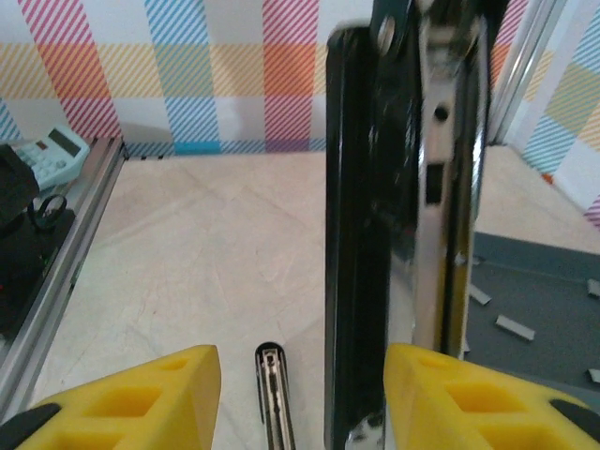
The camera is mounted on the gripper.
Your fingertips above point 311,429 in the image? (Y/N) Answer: Y
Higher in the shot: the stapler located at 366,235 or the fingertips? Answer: the stapler located at 366,235
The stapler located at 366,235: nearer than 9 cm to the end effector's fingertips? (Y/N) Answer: Y
